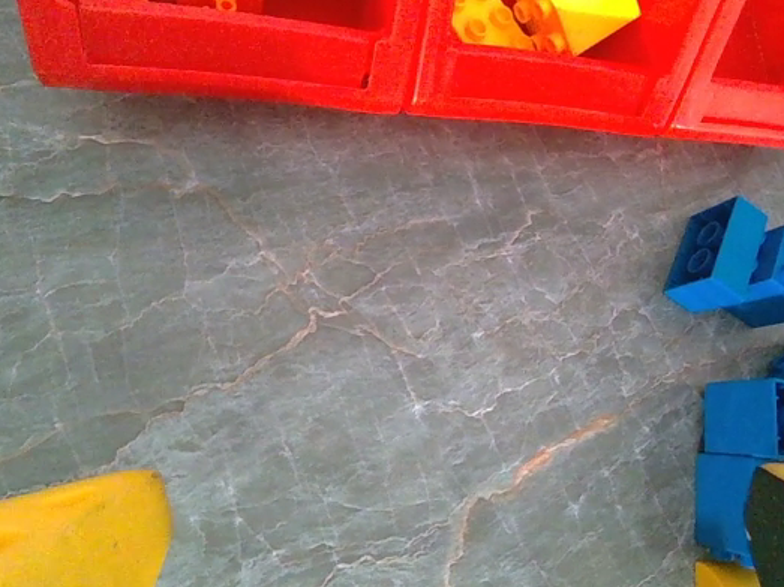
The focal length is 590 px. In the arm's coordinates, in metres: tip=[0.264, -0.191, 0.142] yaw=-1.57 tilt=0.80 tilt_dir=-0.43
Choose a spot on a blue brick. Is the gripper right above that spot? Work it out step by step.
Blue brick: pixel (714, 264)
Spot straight below the gripper: (314, 463)
Error right in the picture ≈ 0.169 m
Error up in the picture ≈ 0.083 m
Picture right, in the arm's axes = (cos(yaw), sin(yaw)) = (cos(-1.57), sin(-1.57)) = (0.001, -1.000)
Picture up, in the arm's axes = (-sin(yaw), cos(yaw)) = (1.000, 0.001)
Move = error right × picture right + error up × picture up = 0.169 × (0.001, -1.000) + 0.083 × (1.000, 0.001) = (0.083, -0.169) m
Target = tip + move = (0.264, -0.191) + (0.083, -0.169) = (0.347, -0.360) m
Length of the move = √(0.083² + (-0.169)²) = 0.188 m
Lined up (within 0.02 m)? 0.188 ≥ 0.02, so no
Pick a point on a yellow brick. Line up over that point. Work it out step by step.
Yellow brick: pixel (577, 5)
Spot straight below the gripper: (314, 463)
Error right in the picture ≈ 0.095 m
Error up in the picture ≈ 0.188 m
Picture right, in the arm's axes = (cos(yaw), sin(yaw)) = (cos(-1.57), sin(-1.57)) = (0.001, -1.000)
Picture up, in the arm's axes = (-sin(yaw), cos(yaw)) = (1.000, 0.001)
Move = error right × picture right + error up × picture up = 0.095 × (0.001, -1.000) + 0.188 × (1.000, 0.001) = (0.188, -0.095) m
Target = tip + move = (0.264, -0.191) + (0.188, -0.095) = (0.452, -0.286) m
Length of the move = √(0.188² + (-0.095)²) = 0.211 m
Lined up before the move (within 0.02 m)? 0.211 ≥ 0.02, so no
